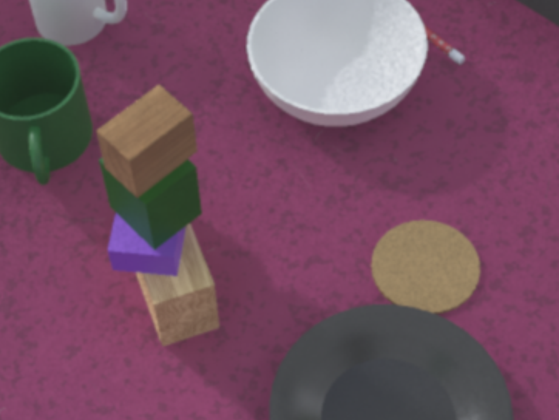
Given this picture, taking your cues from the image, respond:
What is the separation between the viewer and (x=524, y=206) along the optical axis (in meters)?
1.04

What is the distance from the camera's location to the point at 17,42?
1047mm

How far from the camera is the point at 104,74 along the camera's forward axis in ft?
3.69

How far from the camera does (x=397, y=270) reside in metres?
1.00

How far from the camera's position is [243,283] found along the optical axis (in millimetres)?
1005

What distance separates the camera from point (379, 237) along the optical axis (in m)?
1.03

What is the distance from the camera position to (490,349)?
0.97 m
